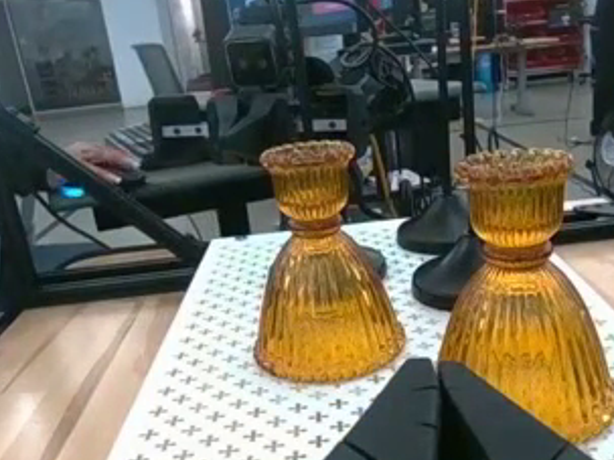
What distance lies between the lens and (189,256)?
0.791 meters

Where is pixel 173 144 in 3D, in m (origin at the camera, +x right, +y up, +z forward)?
(-0.237, 0.151, 1.230)

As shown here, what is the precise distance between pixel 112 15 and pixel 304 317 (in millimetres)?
4985

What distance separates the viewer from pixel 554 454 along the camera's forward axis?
2.64 inches

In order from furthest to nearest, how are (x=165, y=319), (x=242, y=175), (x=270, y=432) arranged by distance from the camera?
1. (x=242, y=175)
2. (x=165, y=319)
3. (x=270, y=432)

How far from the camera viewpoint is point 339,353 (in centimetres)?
27.1

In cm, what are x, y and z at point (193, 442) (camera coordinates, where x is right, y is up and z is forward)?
(-4.1, -7.8, 24.1)

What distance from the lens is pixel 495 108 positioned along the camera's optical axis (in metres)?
5.217

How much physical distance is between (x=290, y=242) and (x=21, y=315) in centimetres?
59.8

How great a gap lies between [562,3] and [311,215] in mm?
5398

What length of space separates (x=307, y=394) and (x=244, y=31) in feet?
1.304

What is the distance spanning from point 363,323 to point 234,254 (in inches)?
7.34

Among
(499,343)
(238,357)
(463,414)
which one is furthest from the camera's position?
(238,357)

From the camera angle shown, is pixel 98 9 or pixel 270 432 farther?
pixel 98 9

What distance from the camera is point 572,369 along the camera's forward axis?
211 mm

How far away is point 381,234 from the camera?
45.5 centimetres

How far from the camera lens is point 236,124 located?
1.806 ft

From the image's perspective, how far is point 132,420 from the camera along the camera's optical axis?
261 millimetres

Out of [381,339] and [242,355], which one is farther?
[242,355]

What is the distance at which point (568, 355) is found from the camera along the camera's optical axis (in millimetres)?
212

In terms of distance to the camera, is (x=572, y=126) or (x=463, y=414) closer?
(x=463, y=414)

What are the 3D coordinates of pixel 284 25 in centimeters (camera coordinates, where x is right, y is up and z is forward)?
(-1.8, 17.6, 58.7)

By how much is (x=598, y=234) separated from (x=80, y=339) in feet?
2.022
